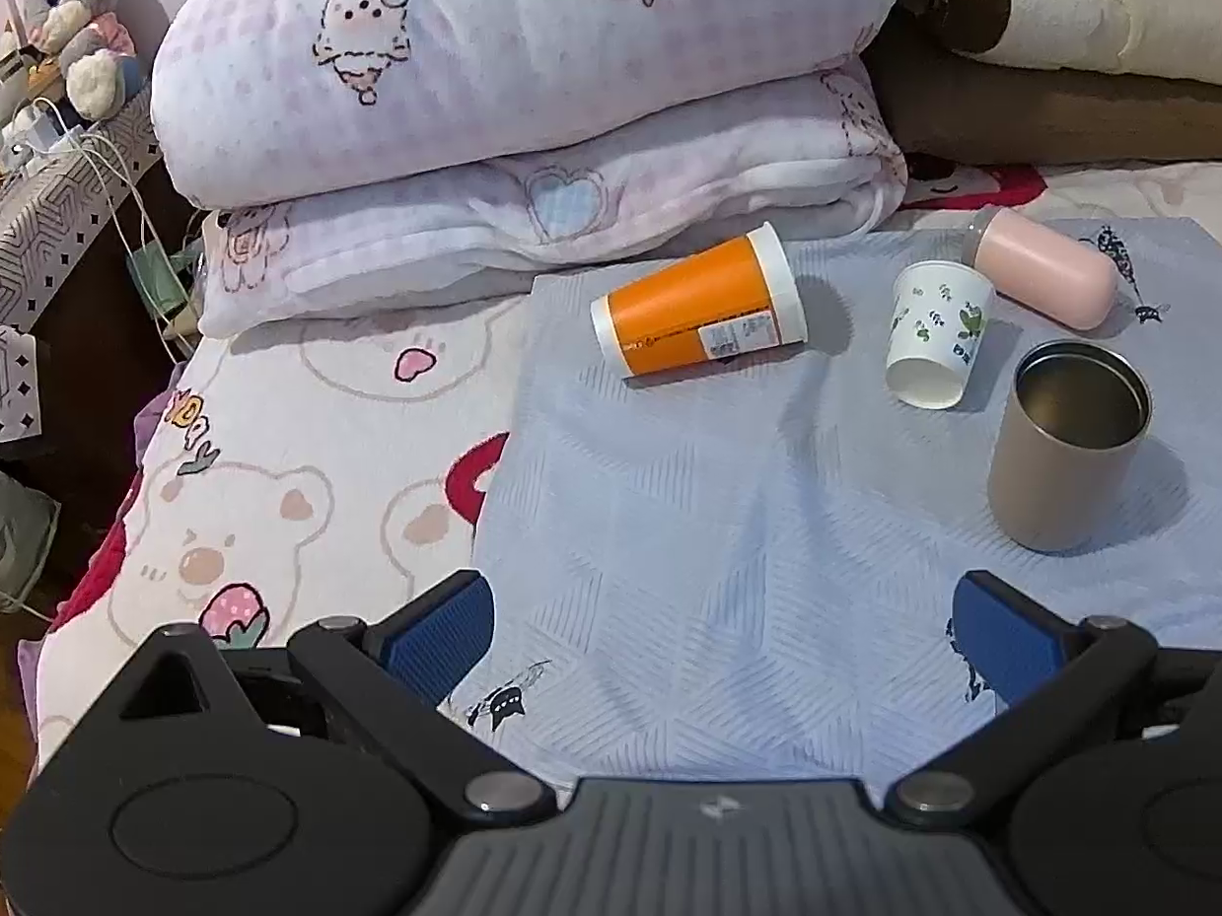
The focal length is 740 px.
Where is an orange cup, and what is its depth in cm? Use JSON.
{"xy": [700, 312], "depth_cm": 47.7}
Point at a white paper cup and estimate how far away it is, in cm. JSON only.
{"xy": [938, 336], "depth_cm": 43.9}
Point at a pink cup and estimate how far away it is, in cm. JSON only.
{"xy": [1046, 257], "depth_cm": 47.5}
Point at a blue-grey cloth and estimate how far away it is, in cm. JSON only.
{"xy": [706, 509], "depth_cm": 43.9}
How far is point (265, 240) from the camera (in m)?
0.54
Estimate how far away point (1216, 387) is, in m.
0.45
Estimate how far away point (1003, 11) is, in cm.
53.3
